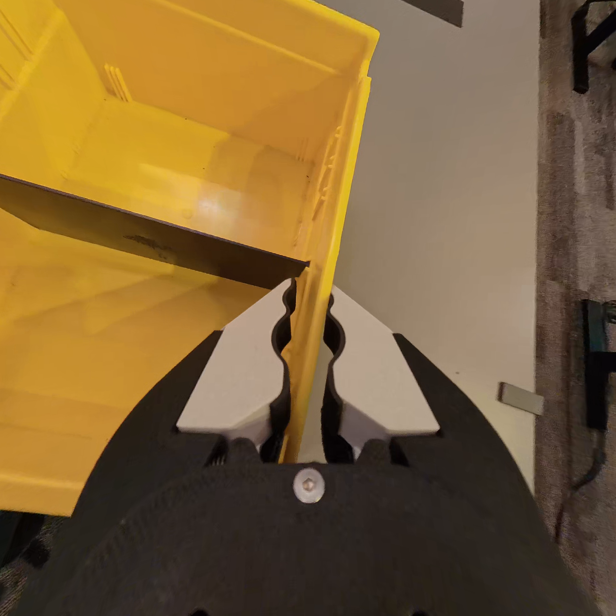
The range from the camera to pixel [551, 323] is 45.1 inches.
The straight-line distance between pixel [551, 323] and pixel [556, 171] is 32.0 inches.
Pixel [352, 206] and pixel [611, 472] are 65.8 inches apart.
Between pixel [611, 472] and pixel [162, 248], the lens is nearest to pixel [162, 248].
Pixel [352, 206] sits 9.7 inches from the camera.
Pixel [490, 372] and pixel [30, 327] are 14.3 inches apart.
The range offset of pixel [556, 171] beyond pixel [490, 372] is 42.6 inches.
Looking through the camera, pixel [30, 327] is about 6.6 inches away.
